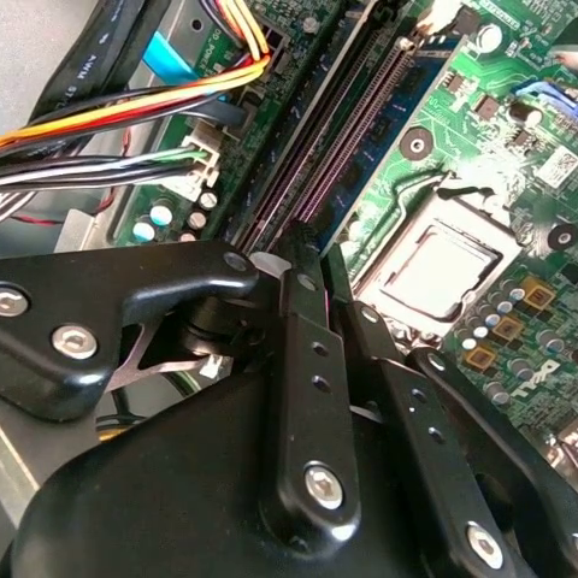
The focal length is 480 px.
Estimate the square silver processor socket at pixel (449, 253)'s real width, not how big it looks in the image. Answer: Probably around 5.5 cm.
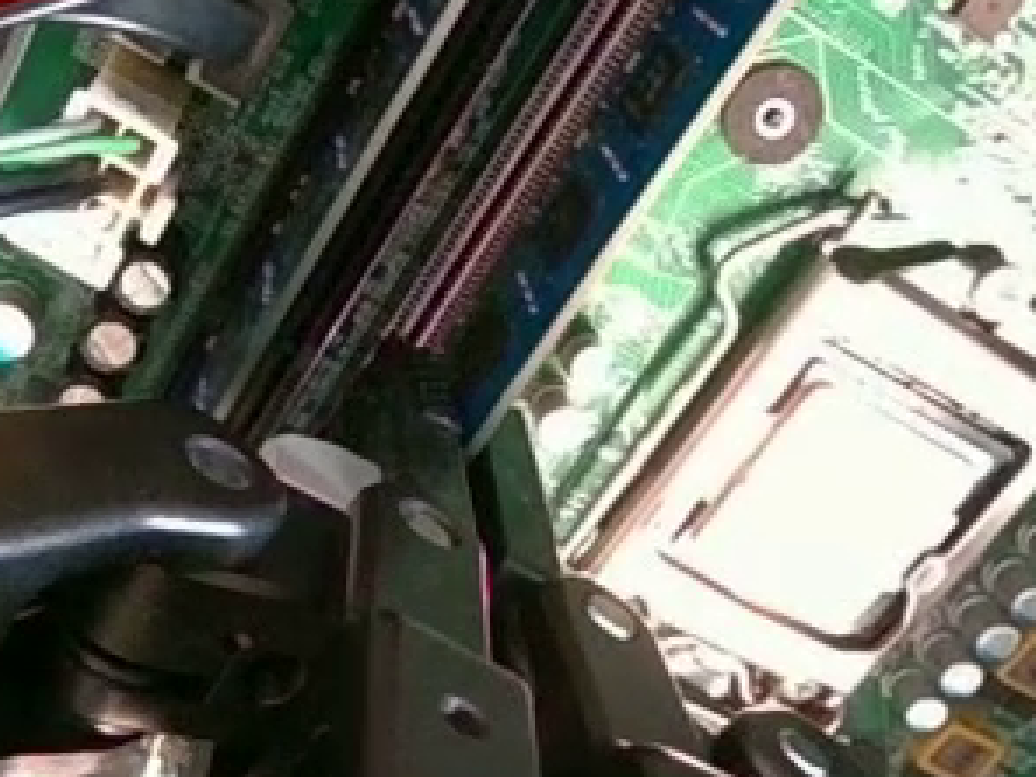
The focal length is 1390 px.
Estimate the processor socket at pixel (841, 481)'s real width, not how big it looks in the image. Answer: Probably around 5.5 cm.
